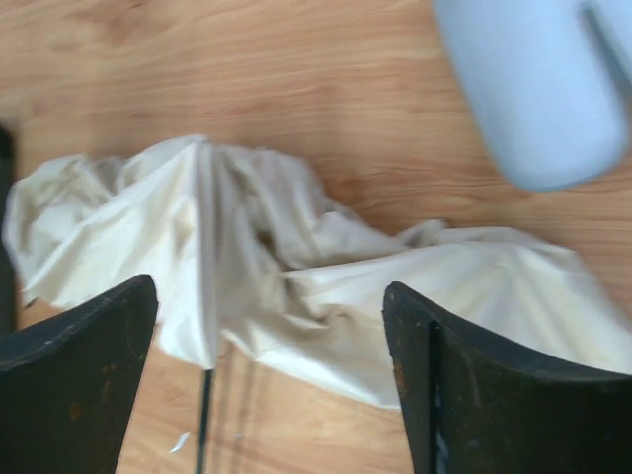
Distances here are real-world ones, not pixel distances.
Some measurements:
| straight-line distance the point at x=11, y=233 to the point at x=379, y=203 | 0.344 m |
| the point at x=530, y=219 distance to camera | 0.301 m |
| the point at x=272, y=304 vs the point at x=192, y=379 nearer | the point at x=272, y=304 |
